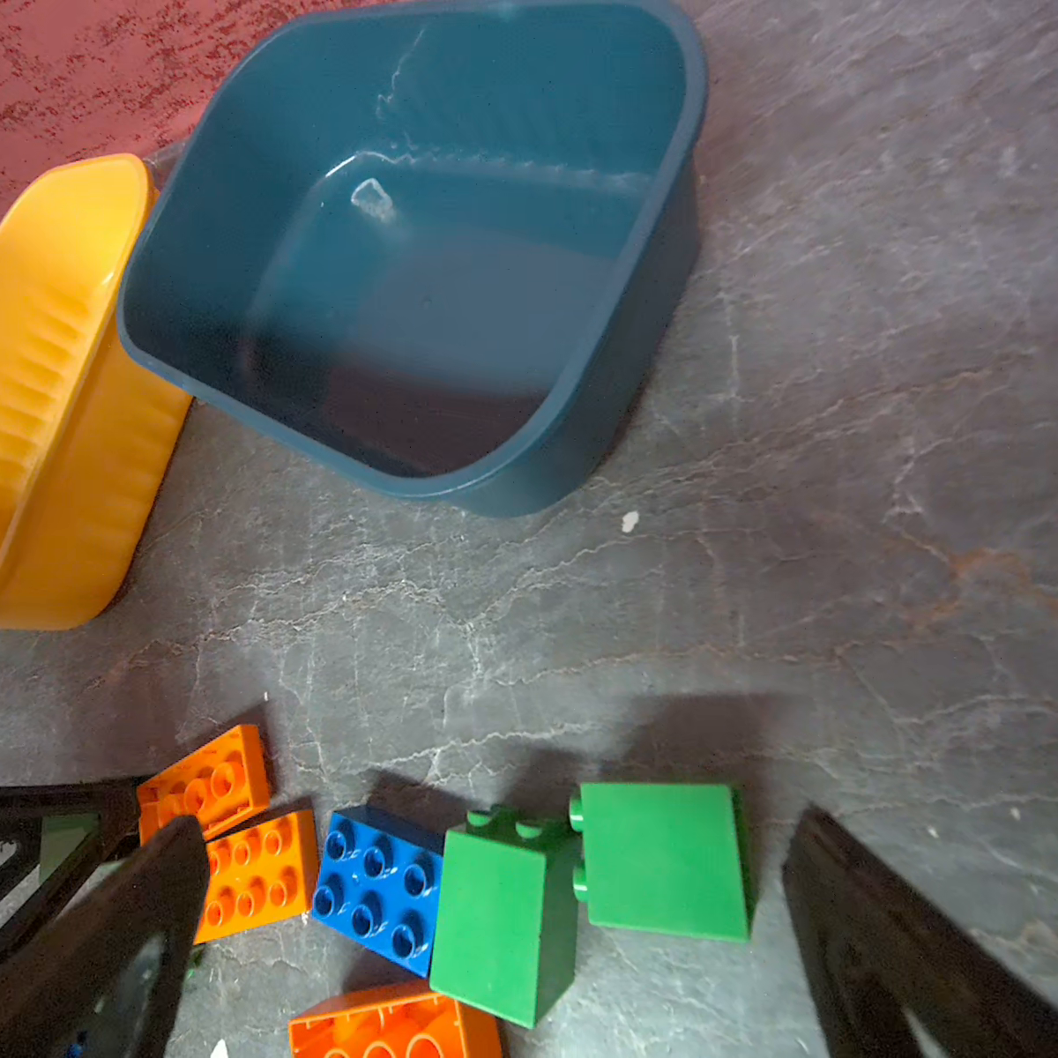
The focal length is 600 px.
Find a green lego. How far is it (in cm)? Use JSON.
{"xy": [502, 967], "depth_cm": 16.3}
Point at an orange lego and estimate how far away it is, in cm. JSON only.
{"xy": [213, 787], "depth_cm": 24.3}
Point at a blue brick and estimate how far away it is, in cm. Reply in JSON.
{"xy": [378, 883], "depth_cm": 19.7}
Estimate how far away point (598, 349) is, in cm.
15.6
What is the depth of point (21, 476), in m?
0.39
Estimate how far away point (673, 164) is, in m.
0.16
